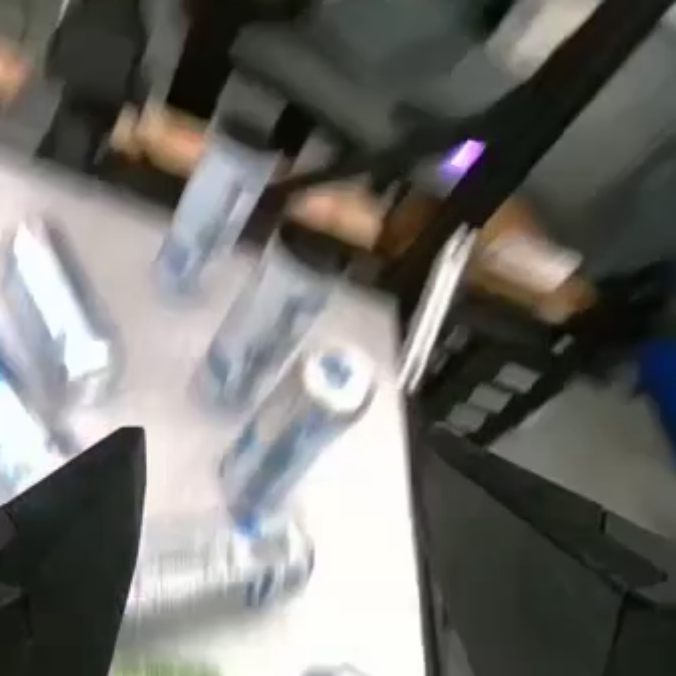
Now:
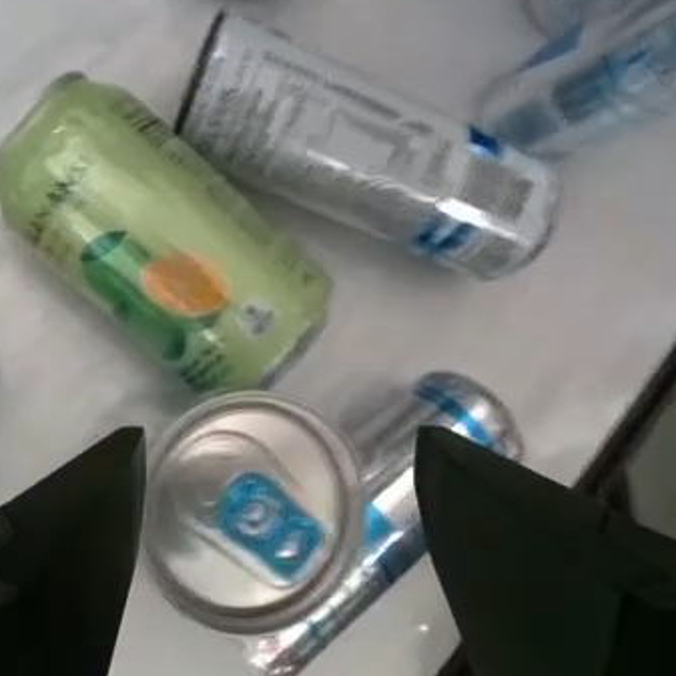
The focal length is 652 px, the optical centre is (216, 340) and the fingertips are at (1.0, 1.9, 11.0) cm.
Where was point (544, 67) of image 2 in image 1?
[250, 452]
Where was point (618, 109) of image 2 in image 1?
[298, 463]
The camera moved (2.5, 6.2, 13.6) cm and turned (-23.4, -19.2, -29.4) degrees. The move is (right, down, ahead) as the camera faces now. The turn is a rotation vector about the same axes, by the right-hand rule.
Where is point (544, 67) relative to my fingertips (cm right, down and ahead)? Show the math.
In image 1: (250, 452)
Lens distortion: small
Corrected for the turn = (250, 452) rotated by (23.4, 19.2, 29.4) degrees = (481, 252)
Parallax in y = 252 − 67 = 185 px
Pixels from centre = 252 − 340 = -88 px
Depth = (focal length × move down − pixels from centre × move ahead) / parallax = (652 × 6.2 − (-88) × 13.6) / 185 = (4042.4 − (-1196.8)) / 185 = 5239.2 / 185 = 28.3 cm
Right of the camera ≈ 14.4 cm
Down from the camera ≈ -12.0 cm
Offset = (right, down, depth) − fingertips = (14.4, -12.0, 28.3) − (1.0, 1.9, 11.0) = (13.4, -13.9, 17.3) cm
Between the fingers? no
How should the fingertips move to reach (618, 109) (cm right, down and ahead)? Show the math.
In image 1: (298, 463)
Lens distortion: small
Corrected for the turn = (298, 463) rotated by (23.4, 19.2, 29.4) degrees = (521, 288)
Parallax in y = 288 − 109 = 179 px
Pixels from centre = 288 − 340 = -52 px
Depth = (focal length × move down − pixels from centre × move ahead) / parallax = (652 × 6.2 − (-52) × 13.6) / 179 = (4042.4 − (-707.2)) / 179 = 4749.6 / 179 = 26.5 cm
Right of the camera ≈ 16.6 cm
Down from the camera ≈ -9.5 cm
Offset = (right, down, depth) − fingertips = (16.6, -9.5, 26.5) − (1.0, 1.9, 11.0) = (15.6, -11.4, 15.5) cm
Between the fingers? no
